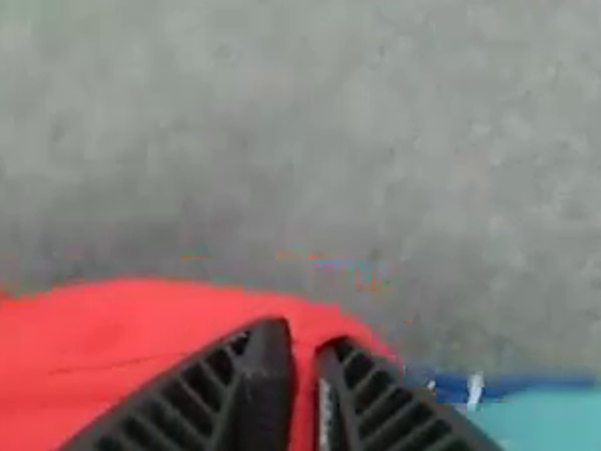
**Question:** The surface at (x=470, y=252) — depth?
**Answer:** 0.458 metres.

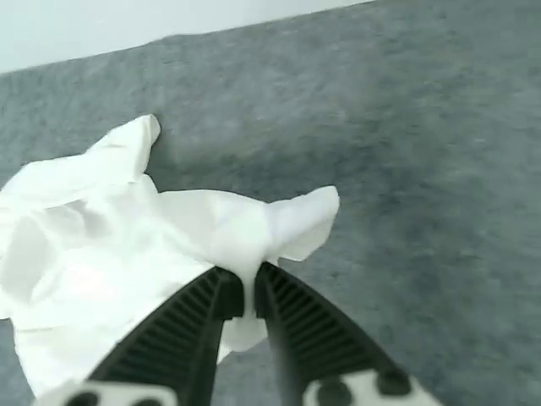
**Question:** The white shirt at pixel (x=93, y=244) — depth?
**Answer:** 0.208 metres.

